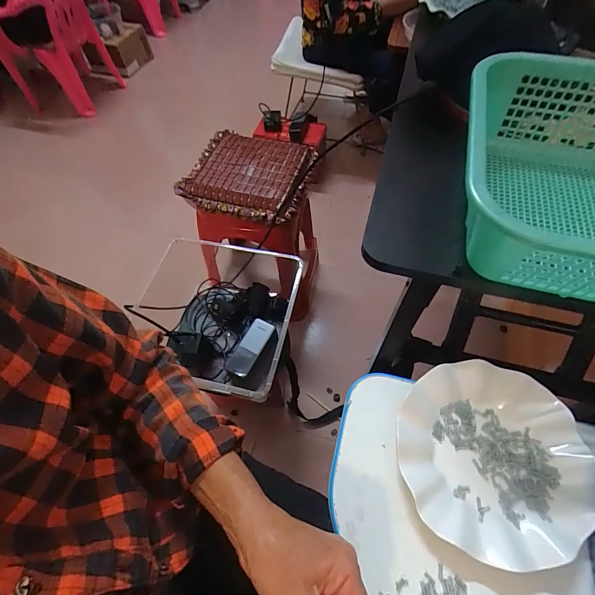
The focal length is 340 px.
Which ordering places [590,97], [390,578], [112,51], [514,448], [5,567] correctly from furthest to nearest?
[112,51], [590,97], [514,448], [390,578], [5,567]

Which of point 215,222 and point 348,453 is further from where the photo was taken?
point 215,222

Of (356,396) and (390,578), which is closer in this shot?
(390,578)

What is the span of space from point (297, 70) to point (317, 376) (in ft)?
4.071

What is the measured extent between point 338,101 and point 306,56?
1.391ft

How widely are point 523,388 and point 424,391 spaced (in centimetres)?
10.4

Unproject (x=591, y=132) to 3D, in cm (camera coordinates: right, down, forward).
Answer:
(37.6, -21.1, 43.8)

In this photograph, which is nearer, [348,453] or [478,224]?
[478,224]

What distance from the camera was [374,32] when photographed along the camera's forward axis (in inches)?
53.40

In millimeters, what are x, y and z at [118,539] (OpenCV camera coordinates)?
(-149, 202, 284)

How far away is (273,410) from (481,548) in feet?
2.533

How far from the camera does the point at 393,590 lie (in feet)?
0.986

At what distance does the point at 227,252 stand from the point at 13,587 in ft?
3.027

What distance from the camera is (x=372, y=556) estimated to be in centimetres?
31.4

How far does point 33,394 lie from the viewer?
0.780 feet

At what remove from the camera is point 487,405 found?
37.9 centimetres

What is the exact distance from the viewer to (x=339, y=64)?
5.238ft

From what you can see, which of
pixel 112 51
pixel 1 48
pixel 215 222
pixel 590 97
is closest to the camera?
pixel 590 97

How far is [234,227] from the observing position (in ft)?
2.881

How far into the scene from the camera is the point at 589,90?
40.8 cm

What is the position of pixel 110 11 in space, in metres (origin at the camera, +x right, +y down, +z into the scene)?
(-0.967, -1.479, 1.768)

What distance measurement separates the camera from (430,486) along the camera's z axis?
32.8 centimetres

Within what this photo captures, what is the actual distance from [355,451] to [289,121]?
4.660ft
